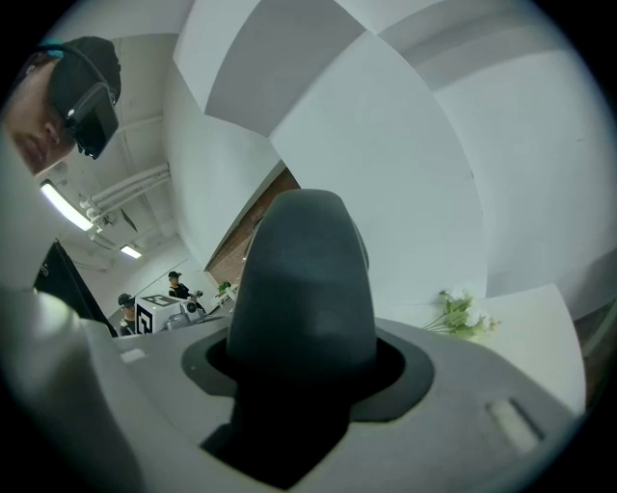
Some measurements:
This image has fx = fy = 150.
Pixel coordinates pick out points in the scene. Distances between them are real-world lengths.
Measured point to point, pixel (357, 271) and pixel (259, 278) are 5.1cm apart.
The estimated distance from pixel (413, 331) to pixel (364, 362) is 3.5cm.
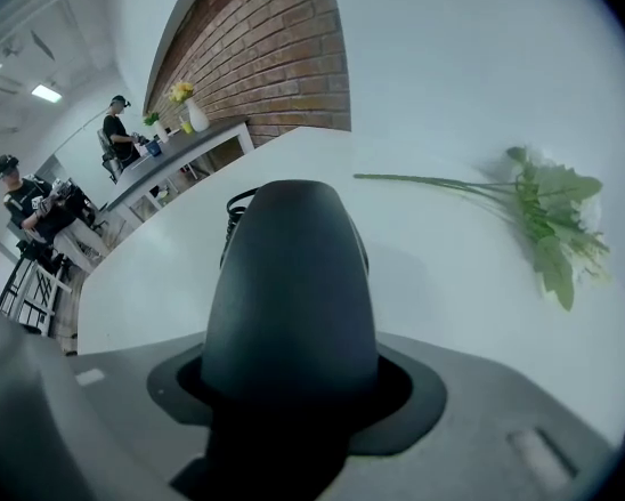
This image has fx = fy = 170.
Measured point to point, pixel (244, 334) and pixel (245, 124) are 114.8cm apart.
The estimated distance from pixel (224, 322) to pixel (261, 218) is 5.2cm.
